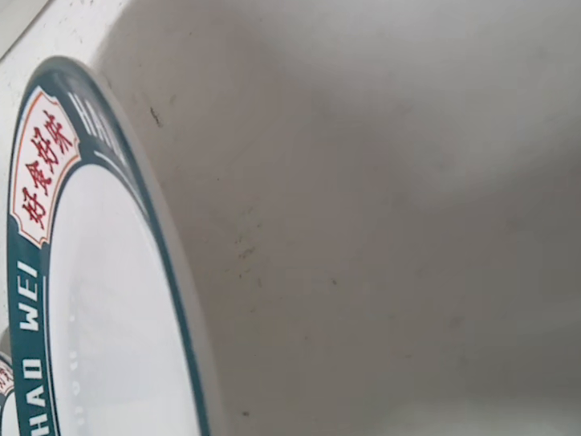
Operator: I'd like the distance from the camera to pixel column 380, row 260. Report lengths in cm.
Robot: roughly 12.0 cm
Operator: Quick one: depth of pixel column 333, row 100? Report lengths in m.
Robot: roughly 0.121 m
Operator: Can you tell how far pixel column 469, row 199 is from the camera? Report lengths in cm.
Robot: roughly 10.6 cm
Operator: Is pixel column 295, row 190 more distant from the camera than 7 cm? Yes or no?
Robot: yes
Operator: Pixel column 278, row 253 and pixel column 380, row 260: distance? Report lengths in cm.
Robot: roughly 3.1 cm
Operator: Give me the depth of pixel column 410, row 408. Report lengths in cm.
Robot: roughly 12.2 cm
